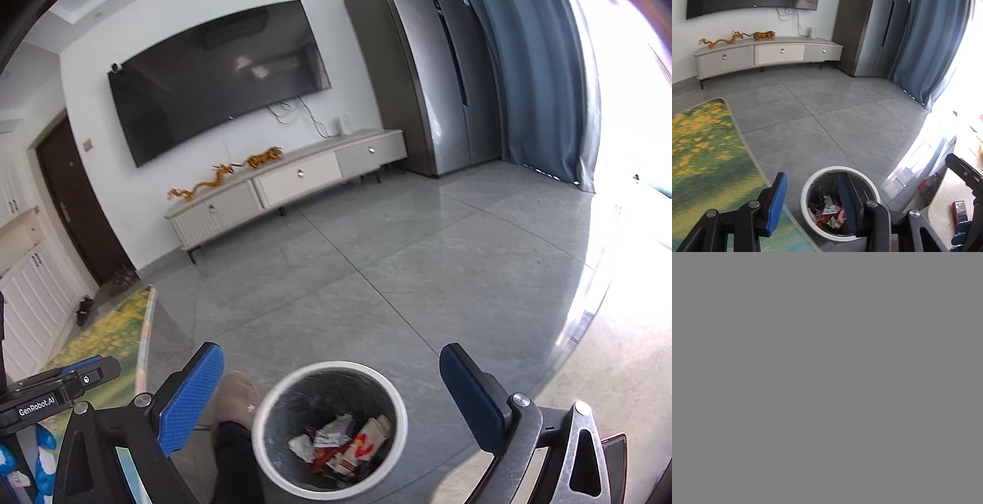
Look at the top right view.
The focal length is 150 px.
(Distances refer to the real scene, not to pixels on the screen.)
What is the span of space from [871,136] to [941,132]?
1.193m

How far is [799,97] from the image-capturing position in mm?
1277

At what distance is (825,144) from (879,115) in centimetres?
70.6

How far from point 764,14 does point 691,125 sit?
169.8cm

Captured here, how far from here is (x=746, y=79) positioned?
4.589 ft

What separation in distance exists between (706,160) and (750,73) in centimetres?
166.9

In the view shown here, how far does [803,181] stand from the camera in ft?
2.252

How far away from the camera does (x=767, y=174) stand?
667mm

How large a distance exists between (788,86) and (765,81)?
26.2 centimetres

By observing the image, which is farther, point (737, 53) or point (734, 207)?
point (737, 53)

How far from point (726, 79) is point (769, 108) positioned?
844mm

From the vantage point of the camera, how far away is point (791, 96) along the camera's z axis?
127.5 cm

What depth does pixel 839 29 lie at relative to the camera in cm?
182.7

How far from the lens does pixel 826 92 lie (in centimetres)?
146.0

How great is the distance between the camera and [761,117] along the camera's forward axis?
3.219ft

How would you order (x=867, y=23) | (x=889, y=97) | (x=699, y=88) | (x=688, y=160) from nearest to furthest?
(x=688, y=160), (x=699, y=88), (x=867, y=23), (x=889, y=97)

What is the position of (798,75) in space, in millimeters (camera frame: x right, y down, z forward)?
(-334, -593, 1654)

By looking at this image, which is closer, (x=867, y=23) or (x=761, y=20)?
(x=761, y=20)

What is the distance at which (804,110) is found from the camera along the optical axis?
114.0cm

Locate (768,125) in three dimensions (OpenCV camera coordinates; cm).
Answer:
(-39.0, -1.0, 93.8)

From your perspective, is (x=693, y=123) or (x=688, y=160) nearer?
(x=688, y=160)

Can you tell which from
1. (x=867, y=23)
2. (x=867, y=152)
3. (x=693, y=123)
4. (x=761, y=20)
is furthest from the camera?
(x=867, y=23)

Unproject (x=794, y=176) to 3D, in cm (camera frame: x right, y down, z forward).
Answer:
(-15.9, 25.2, 69.8)
